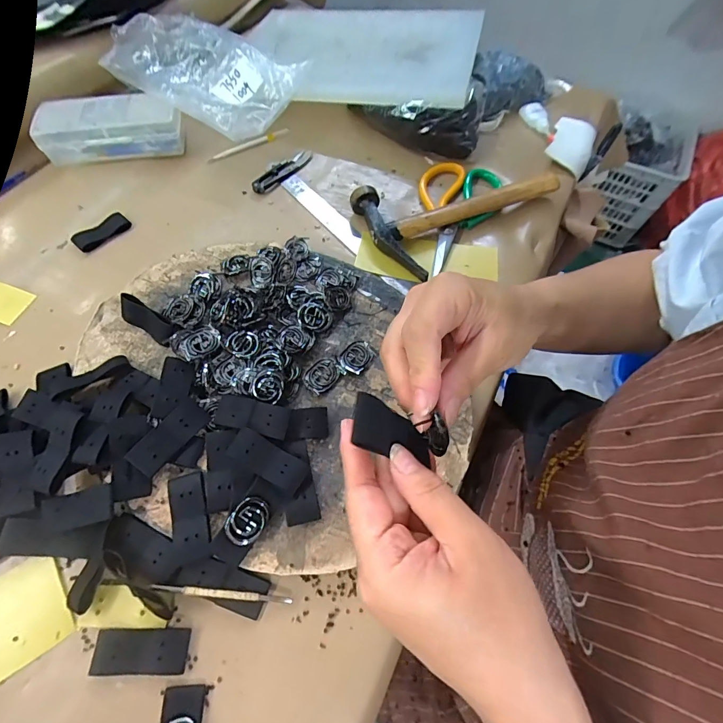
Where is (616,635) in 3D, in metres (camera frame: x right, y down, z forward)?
(0.132, 0.142, 0.211)

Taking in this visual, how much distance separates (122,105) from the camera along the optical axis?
498mm

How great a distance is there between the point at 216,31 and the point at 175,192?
0.252 meters

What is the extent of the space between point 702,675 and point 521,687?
90mm

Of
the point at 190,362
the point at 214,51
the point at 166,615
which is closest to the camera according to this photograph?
the point at 166,615

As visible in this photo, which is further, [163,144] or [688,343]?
[163,144]

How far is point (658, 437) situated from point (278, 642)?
275 mm

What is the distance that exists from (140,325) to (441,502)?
324 mm

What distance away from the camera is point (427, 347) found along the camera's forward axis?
0.194 metres

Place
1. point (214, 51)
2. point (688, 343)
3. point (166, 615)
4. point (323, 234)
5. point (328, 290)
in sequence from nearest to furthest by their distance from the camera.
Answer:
point (688, 343)
point (166, 615)
point (328, 290)
point (323, 234)
point (214, 51)

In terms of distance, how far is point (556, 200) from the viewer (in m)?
0.493

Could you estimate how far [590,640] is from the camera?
0.740ft

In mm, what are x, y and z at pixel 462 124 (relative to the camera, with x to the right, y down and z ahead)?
(129, -307, 506)

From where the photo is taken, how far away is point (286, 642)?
0.277 metres

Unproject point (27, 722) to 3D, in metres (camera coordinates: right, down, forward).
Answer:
(-0.213, 0.230, 0.255)

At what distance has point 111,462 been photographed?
0.990 ft

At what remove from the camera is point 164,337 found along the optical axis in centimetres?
35.8

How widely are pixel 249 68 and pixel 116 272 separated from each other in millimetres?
336

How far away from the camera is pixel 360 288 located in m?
0.407

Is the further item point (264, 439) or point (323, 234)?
point (323, 234)

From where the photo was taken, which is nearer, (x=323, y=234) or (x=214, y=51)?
(x=323, y=234)

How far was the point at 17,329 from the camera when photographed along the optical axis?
15.49 inches

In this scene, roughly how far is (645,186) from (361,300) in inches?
54.27
